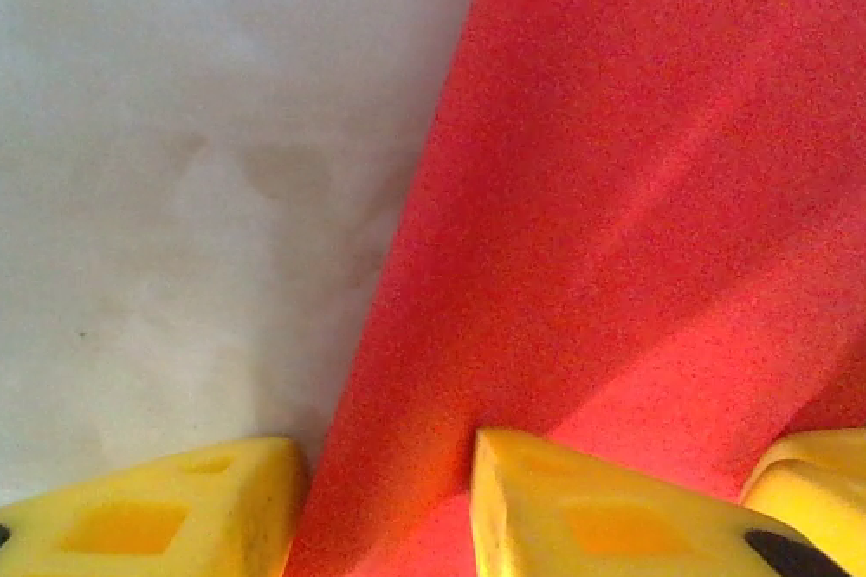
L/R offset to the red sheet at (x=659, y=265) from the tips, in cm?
Right: 4 cm
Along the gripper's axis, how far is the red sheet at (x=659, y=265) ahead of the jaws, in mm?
9 mm
